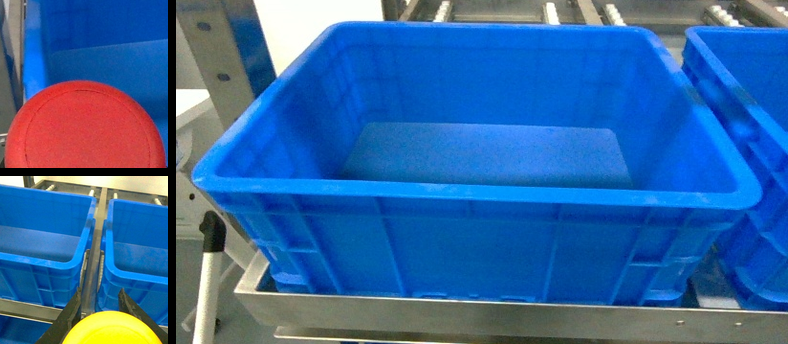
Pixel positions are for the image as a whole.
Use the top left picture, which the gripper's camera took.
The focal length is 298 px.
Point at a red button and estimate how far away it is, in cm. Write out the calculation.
Location: (86, 156)
Edges: (4, 160), (165, 160)
Size in the image = 165 − 4 = 161 px
Physical size ≈ 3.5 cm
Depth = focal length × physical size / size in the image = 298 × 3.5 / 161 = 6.5 cm
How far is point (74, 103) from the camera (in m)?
0.069
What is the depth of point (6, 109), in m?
0.333
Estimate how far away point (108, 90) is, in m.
0.072
